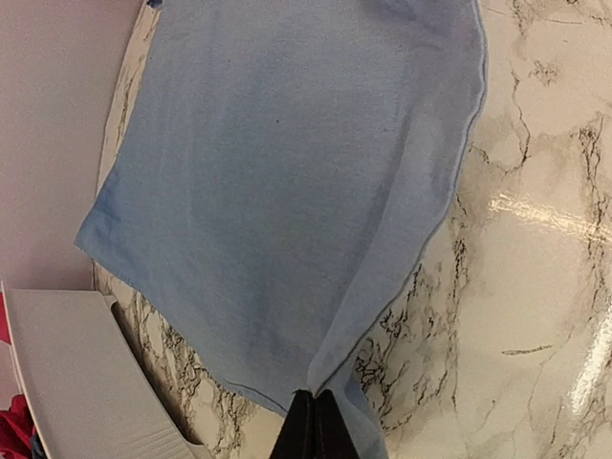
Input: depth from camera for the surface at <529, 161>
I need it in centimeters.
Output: Approx. 13.8 centimeters.
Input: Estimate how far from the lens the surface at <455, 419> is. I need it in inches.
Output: Approx. 6.3 inches.
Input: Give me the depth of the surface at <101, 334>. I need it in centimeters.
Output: Approx. 33.3 centimeters.
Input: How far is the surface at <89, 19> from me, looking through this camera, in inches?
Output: Approx. 13.6 inches.
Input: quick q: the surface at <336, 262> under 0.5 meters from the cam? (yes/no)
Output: Yes.
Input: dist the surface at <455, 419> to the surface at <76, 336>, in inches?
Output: Approx. 15.6 inches.
